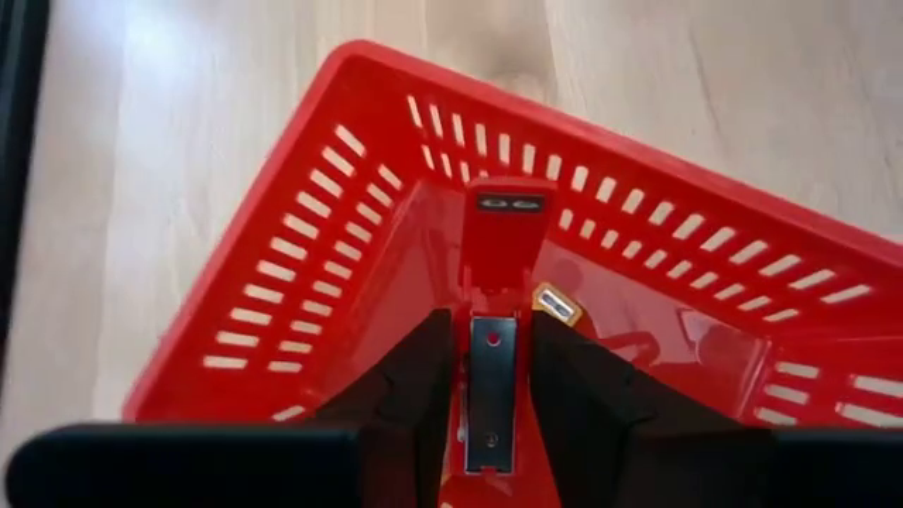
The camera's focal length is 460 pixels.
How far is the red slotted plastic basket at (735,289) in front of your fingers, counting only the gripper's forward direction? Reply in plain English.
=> The remaining forward travel before the fingers are even with the red slotted plastic basket at (735,289) is 2.0 cm.
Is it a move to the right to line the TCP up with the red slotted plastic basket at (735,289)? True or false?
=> True.
